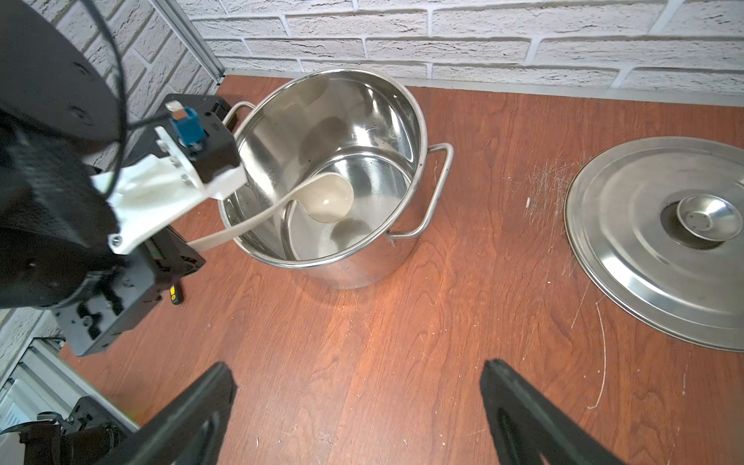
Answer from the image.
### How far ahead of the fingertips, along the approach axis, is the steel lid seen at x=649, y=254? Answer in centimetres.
21.5 centimetres.

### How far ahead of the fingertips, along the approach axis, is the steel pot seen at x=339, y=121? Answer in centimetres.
39.7 centimetres.

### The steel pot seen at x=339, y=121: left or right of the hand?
Left.

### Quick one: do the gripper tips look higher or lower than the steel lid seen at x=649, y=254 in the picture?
Lower.

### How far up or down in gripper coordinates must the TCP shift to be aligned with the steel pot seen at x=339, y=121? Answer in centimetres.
Up 4.3 centimetres.

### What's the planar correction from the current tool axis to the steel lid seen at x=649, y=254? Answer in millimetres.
Right 356 millimetres, then down 82 millimetres.

